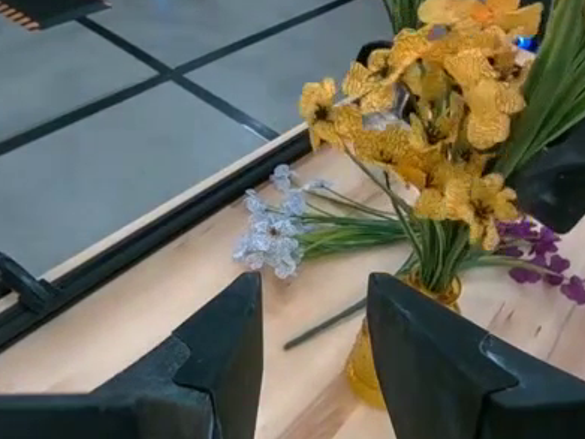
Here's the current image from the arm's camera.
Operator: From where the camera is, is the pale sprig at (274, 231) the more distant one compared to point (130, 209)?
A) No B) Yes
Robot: A
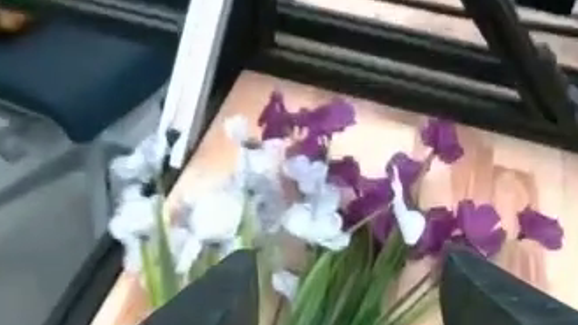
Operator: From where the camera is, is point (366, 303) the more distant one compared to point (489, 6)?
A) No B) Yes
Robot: A
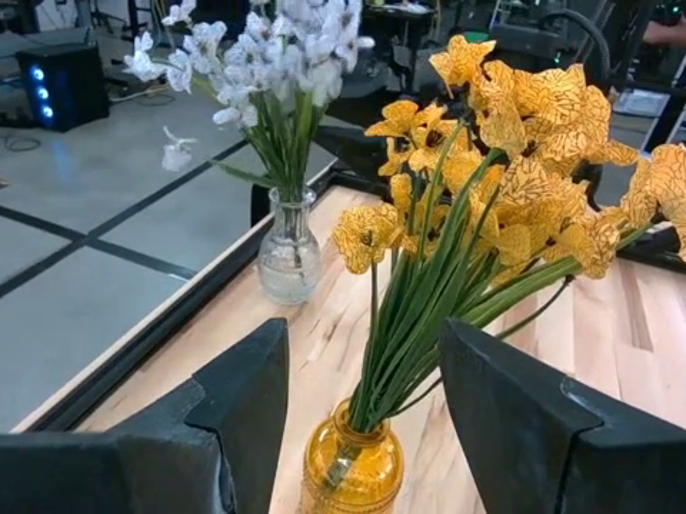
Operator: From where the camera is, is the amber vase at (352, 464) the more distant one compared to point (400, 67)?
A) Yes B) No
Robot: B
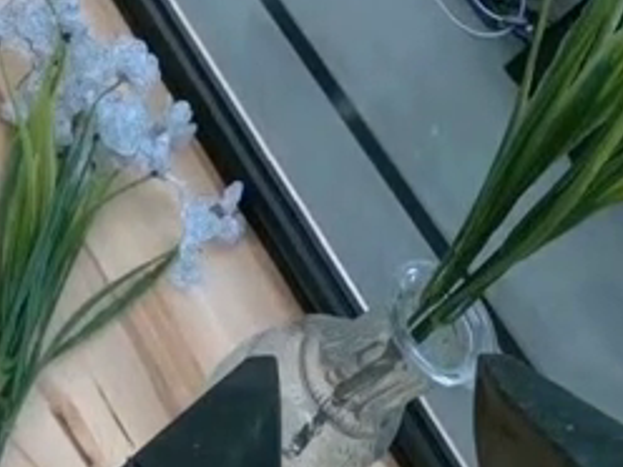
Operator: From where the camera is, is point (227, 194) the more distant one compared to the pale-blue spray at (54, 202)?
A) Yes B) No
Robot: A
